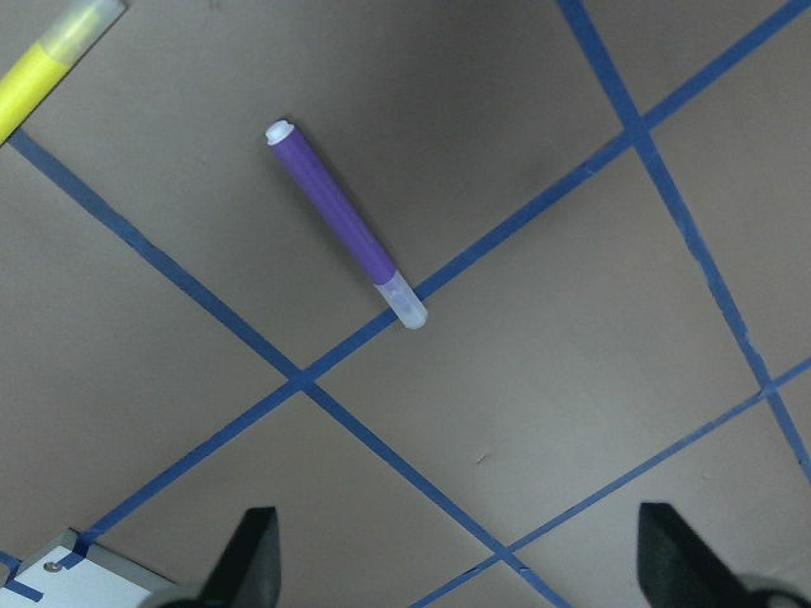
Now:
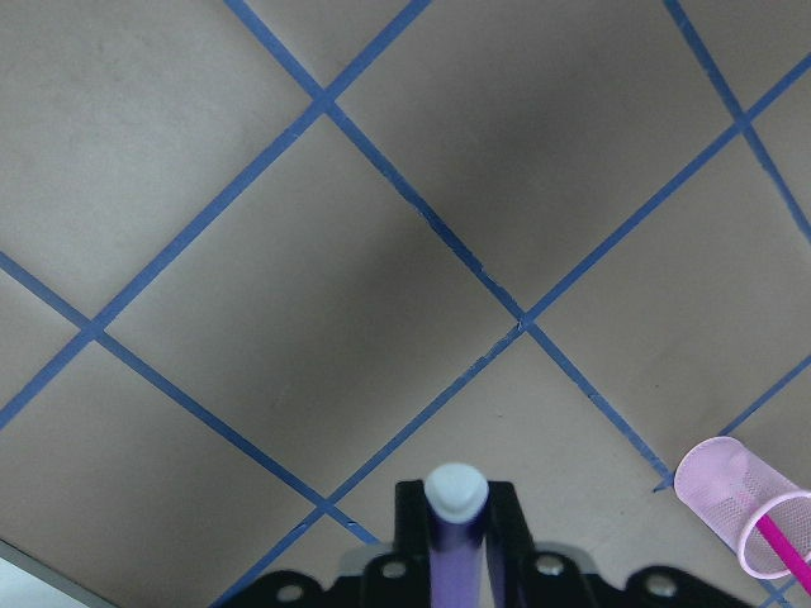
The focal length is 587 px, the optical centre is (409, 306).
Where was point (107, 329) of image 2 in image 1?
[317, 381]
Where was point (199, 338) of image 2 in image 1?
[418, 394]
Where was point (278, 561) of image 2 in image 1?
[441, 600]
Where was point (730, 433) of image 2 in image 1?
out of view
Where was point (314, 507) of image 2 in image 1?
[492, 554]
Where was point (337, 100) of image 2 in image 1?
[655, 133]
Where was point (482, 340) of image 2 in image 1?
[716, 405]
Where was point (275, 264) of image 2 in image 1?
[523, 319]
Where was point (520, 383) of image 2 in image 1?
[738, 448]
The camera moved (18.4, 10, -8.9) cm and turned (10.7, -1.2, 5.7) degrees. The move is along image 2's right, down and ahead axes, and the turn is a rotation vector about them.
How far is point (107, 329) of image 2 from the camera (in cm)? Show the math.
Match in image 1: (317, 381)
Lens distortion: small
Corrected for the turn = (317, 381) rotated by (-10.7, 1.2, -5.7) degrees = (340, 505)
Shift in x = 340 - 107 = 233 px
Pixels from centre = 340 - 409 = -69 px
Depth = (focal length · move right - pixels from centre · move ahead) / shift = (587 · 18.4 - (-69) · (-8.9)) / 233 = (10800.8 - 614.1) / 233 = 10186.7 / 233 = 43.7 cm
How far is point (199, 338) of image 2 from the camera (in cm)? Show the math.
Match in image 1: (418, 394)
Lens distortion: small
Corrected for the turn = (418, 394) rotated by (-10.7, 1.2, -5.7) degrees = (446, 509)
Shift in x = 446 - 199 = 247 px
Pixels from centre = 446 - 409 = 37 px
Depth = (focal length · move right - pixels from centre · move ahead) / shift = (587 · 18.4 - 37 · (-8.9)) / 247 = (10800.8 - (-329.3)) / 247 = 11130.1 / 247 = 45.1 cm
